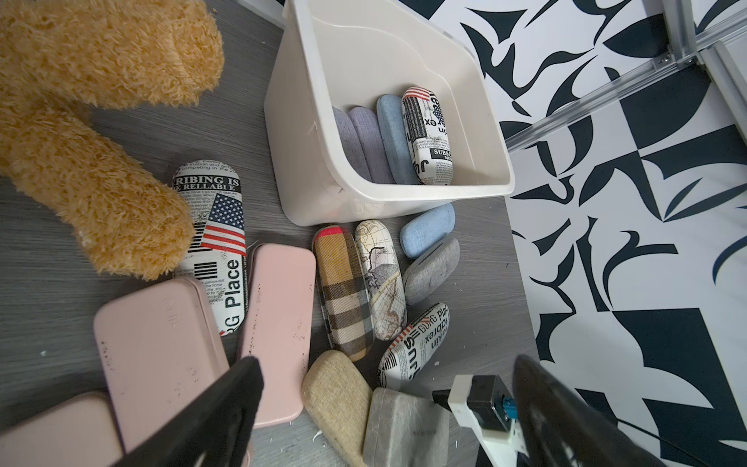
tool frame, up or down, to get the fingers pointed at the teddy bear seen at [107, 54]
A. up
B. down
A
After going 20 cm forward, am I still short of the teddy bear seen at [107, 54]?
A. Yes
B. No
B
